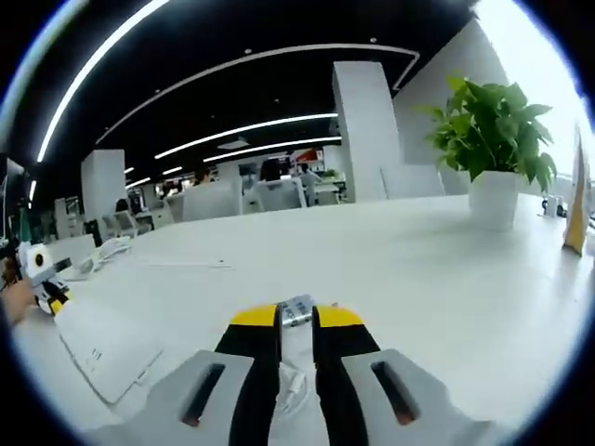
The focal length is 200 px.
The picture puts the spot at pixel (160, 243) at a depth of 21.5 inches.
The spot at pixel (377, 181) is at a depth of 97.3 inches.
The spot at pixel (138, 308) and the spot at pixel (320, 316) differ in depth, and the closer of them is the spot at pixel (320, 316).
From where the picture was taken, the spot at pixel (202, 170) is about 189.4 inches away.
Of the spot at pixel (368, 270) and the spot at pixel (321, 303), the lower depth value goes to the spot at pixel (321, 303).
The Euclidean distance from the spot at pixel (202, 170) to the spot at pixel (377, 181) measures 174.7 inches.
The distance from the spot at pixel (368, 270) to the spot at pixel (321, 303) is 3.7 inches.
